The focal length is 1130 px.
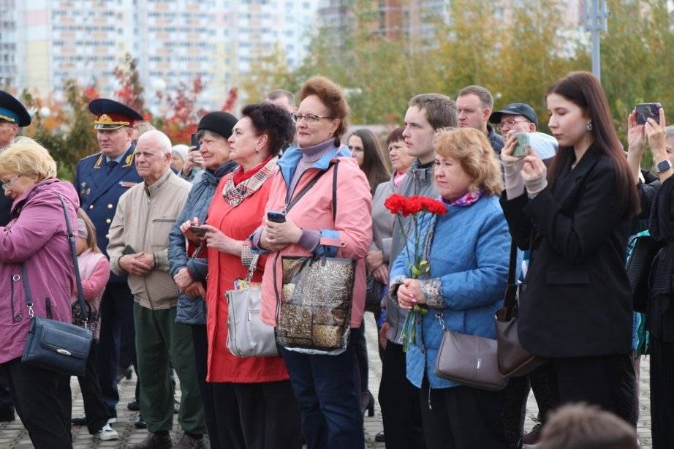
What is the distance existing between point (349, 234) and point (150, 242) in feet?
7.59

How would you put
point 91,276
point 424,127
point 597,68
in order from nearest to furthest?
point 424,127 < point 91,276 < point 597,68

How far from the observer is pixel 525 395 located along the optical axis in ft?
17.7

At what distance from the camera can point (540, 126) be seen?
24.3 metres

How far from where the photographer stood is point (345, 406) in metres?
6.06

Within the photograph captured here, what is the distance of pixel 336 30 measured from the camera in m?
67.1

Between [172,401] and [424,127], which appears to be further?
[172,401]

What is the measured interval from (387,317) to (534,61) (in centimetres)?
2005

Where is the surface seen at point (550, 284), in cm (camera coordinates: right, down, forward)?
(92, 26, 488)

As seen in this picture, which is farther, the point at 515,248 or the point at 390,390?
the point at 390,390

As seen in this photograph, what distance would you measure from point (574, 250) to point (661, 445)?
1621 millimetres

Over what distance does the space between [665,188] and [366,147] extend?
3255 mm

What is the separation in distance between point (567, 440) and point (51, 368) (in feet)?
13.3

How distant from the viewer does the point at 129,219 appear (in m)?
8.09

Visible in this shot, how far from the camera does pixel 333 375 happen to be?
604 centimetres

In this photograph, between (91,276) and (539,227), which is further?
(91,276)

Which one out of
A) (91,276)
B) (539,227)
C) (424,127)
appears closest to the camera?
(539,227)

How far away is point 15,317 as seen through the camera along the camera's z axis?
6.43m

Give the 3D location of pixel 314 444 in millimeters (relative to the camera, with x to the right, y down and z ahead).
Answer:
(-123, 1213, 6215)

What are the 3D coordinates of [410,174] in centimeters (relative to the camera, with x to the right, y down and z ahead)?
(41, -28, 638)

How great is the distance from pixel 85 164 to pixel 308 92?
3.45 meters

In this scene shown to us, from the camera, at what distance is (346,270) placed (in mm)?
5902

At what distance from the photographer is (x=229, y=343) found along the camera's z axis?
6348mm
